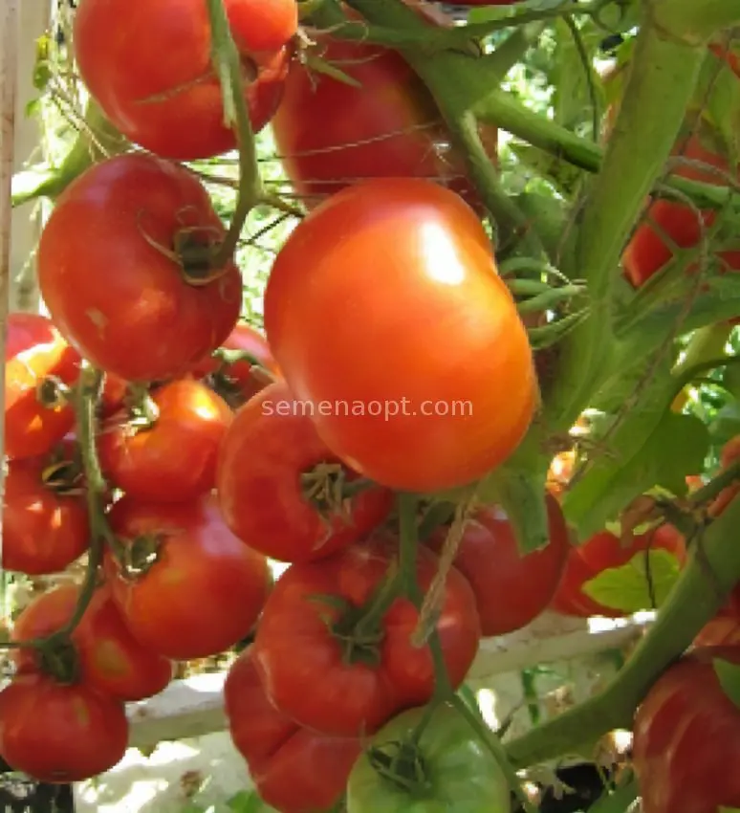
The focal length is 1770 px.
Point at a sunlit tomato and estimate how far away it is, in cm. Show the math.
Pixel: (402, 337)
Opposite edges: (339, 193), (466, 480)
Apparent size = √((466 - 339)² + (480 - 193)²) = 314 px
True size ≈ 9.0 cm
Depth = focal length × true size / apparent size = 1770 × 9.0 / 314 = 50.7 cm
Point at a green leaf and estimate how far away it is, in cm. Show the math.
Pixel: (636, 582)
Opposite edges: (589, 597), (680, 568)
Apparent size = √((680 - 589)² + (597 - 568)²) = 96 px
True size ≈ 4.7 cm
Depth = focal length × true size / apparent size = 1770 × 4.7 / 96 = 86.7 cm
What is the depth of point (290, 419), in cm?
66.7
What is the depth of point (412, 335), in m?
0.502
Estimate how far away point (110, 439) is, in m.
0.754
